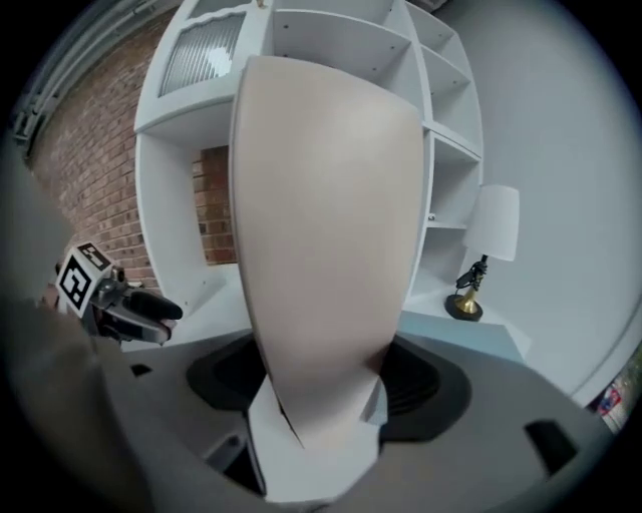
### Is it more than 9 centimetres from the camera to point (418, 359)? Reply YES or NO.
NO

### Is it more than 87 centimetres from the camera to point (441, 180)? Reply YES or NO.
NO

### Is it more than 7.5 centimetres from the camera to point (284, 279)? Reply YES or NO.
NO

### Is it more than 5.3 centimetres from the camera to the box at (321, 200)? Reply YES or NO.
NO

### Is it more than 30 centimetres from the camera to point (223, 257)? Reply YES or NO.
YES

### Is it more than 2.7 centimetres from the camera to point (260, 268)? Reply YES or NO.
YES

